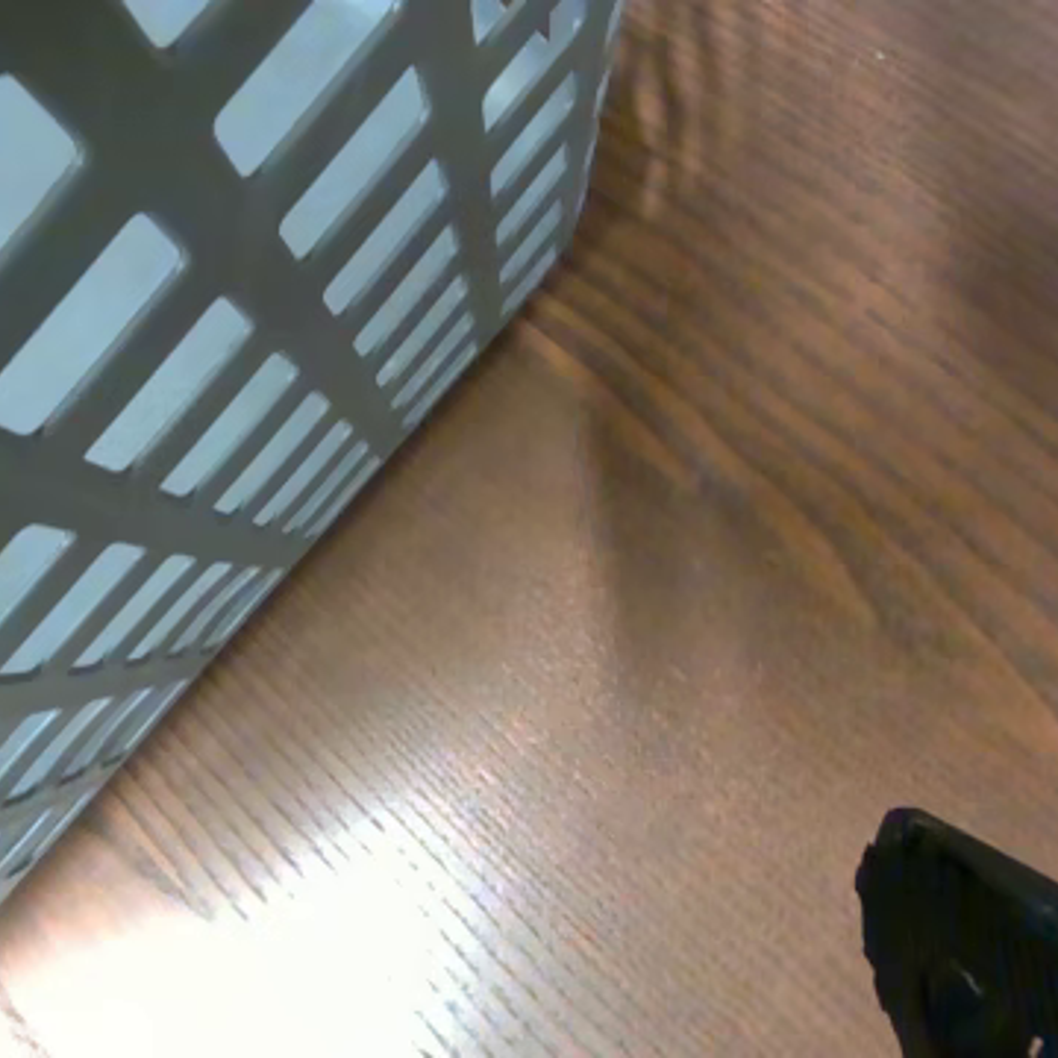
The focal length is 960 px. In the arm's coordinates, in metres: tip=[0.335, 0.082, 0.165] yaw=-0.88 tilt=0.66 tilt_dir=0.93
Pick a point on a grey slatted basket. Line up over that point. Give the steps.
Grey slatted basket: at (33, 442)
Going straight down, the gripper lands at: (498, 768)
Error right in the image ≈ -0.036 m
Error up in the image ≈ 0.043 m
Image right, in the arm's axes = (cos(yaw), sin(yaw)) = (cos(-0.88), sin(-0.88)) = (0.637, -0.771)
Image up, in the arm's axes = (-sin(yaw), cos(yaw)) = (0.771, 0.637)
Move = error right × image right + error up × image up = -0.036 × (0.637, -0.771) + 0.043 × (0.771, 0.637) = (0.010, 0.055) m
New position = tip + move = (0.335, 0.082) + (0.010, 0.055) = (0.345, 0.137) m
Distance to move = √(0.010² + 0.055²) = 0.056 m
Lined up already (within 0.02 m)? 0.056 ≥ 0.02, so no
